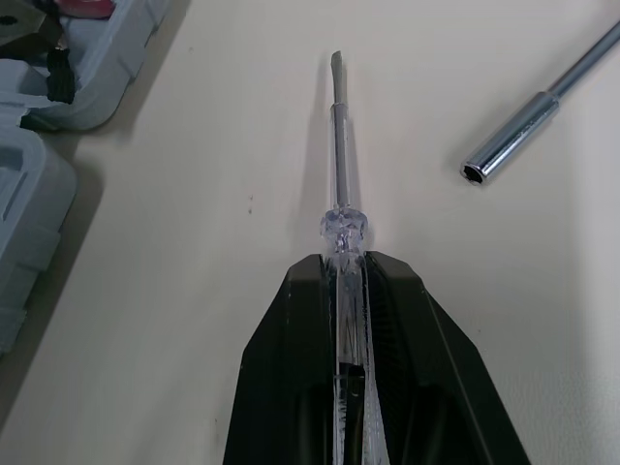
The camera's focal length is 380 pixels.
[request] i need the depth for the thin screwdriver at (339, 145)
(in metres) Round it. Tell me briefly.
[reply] From the lens, the thin screwdriver at (339, 145) is about 0.12 metres away.
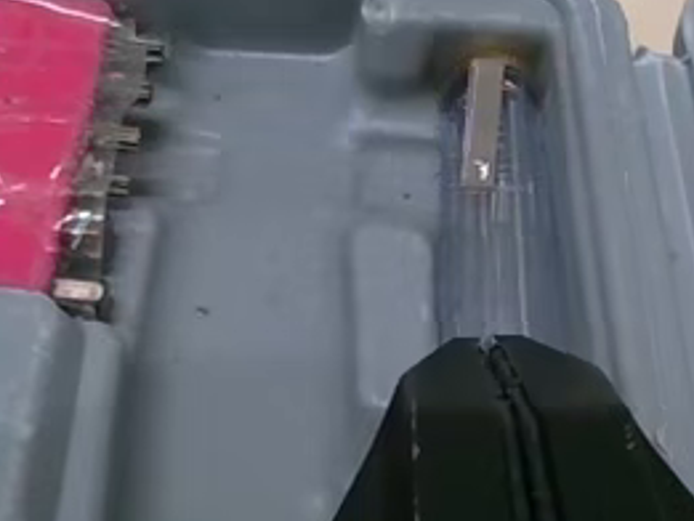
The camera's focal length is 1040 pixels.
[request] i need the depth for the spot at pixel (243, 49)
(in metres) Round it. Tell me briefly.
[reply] From the lens, the spot at pixel (243, 49) is about 0.14 metres away.
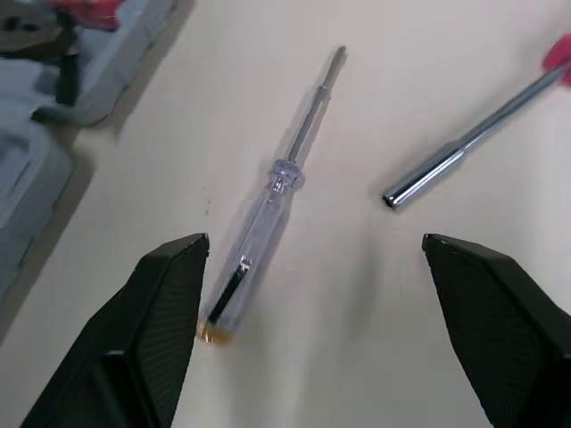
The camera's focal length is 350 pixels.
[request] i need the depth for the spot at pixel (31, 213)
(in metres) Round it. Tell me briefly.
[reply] From the lens, the spot at pixel (31, 213) is about 0.13 metres away.
